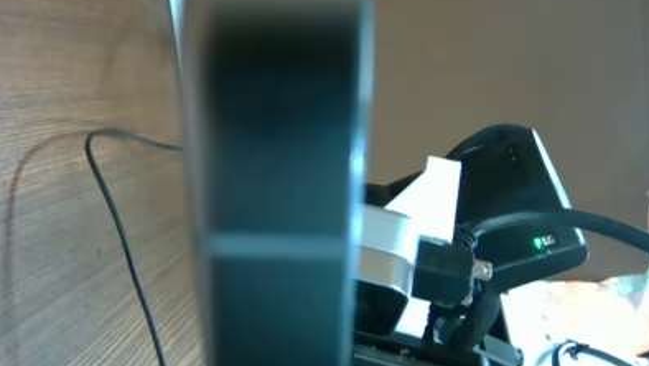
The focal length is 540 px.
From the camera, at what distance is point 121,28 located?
1.563 ft

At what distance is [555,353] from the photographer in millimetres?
334

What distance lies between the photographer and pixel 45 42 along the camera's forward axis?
368 mm

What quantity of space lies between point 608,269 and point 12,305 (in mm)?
991

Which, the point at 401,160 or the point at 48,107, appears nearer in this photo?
the point at 48,107

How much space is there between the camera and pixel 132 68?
1.609 ft

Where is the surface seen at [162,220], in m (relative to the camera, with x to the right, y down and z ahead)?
(-0.162, 0.037, 0.523)

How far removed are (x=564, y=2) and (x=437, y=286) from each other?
0.891 meters

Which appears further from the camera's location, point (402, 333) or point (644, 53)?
point (644, 53)

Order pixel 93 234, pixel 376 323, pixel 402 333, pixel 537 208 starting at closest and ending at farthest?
1. pixel 376 323
2. pixel 402 333
3. pixel 537 208
4. pixel 93 234

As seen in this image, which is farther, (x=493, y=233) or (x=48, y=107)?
(x=48, y=107)

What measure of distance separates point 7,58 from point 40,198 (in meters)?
0.094

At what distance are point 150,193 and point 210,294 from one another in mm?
478

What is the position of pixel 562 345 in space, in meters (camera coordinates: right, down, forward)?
(0.146, 0.100, 0.341)

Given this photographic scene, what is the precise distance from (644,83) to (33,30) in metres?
0.920

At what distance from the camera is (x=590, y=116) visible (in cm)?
93.1

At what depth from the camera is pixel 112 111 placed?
17.72 inches

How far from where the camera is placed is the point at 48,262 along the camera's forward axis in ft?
1.153

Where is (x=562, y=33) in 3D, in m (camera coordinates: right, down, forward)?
(0.393, -0.248, 0.902)

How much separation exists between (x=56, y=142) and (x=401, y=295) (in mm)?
318

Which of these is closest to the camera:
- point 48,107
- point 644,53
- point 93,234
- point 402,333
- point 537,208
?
point 402,333

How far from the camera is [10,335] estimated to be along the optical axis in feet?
1.020

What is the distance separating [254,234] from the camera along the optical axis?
0.161ft
